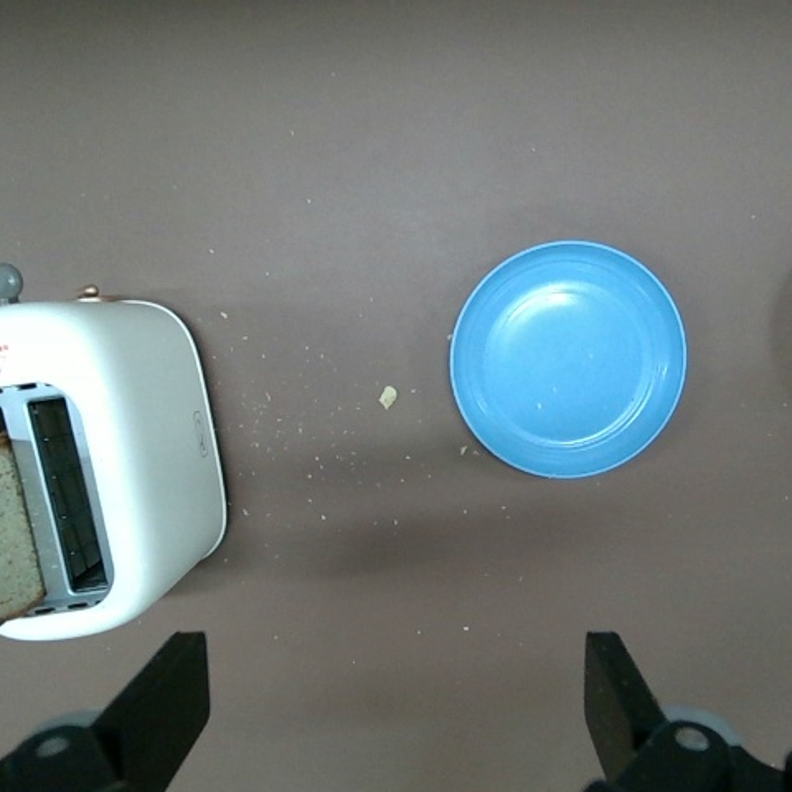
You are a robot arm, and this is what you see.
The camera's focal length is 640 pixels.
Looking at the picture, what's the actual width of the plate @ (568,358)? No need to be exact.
Roughly 20 cm
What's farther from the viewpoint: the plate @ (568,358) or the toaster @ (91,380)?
The plate
